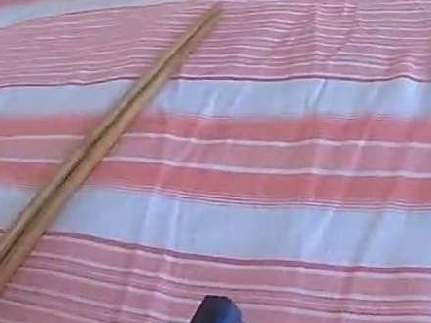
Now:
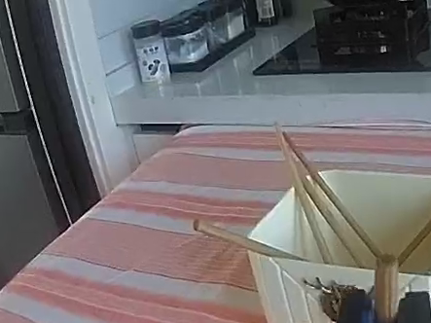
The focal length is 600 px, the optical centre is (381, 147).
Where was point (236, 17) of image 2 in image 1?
out of view
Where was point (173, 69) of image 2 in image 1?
out of view
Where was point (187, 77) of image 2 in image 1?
out of view
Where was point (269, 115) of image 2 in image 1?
out of view
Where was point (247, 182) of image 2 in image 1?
out of view
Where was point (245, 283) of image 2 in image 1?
out of view
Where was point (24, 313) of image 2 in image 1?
out of view
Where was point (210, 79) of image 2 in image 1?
out of view
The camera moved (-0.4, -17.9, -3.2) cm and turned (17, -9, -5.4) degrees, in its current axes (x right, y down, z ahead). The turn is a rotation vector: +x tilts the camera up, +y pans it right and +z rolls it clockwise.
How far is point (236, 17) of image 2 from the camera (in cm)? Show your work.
Same point in image 1: out of view, so can't triangulate
Depth by eye: about 123.1 cm
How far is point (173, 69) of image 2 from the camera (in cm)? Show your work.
Same point in image 1: out of view, so can't triangulate
Depth by eye: about 107.2 cm
